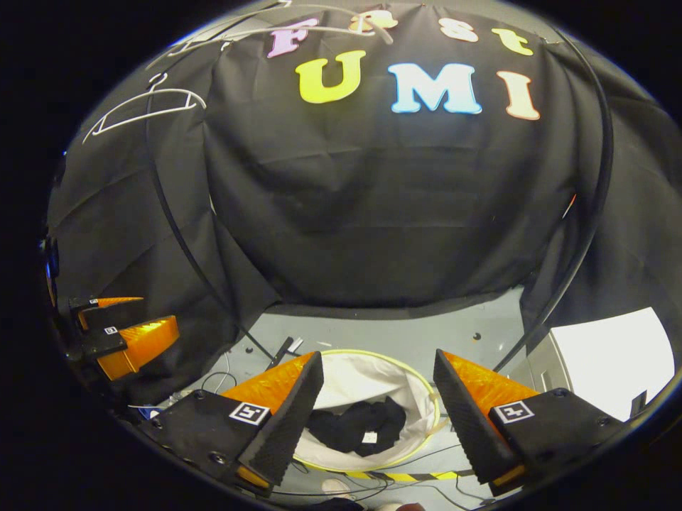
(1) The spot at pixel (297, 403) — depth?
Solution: approx. 0.087 metres
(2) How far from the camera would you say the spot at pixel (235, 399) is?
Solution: approx. 0.077 metres
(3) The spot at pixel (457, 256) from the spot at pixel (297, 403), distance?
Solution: approx. 1.005 metres
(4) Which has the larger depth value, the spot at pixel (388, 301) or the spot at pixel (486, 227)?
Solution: the spot at pixel (388, 301)
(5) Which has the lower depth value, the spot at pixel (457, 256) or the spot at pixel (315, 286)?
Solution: the spot at pixel (457, 256)
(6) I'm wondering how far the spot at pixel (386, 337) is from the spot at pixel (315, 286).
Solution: approx. 0.459 metres
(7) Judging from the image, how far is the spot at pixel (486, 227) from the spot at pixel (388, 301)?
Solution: approx. 0.629 metres
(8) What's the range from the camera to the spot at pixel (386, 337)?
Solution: approx. 1.062 metres
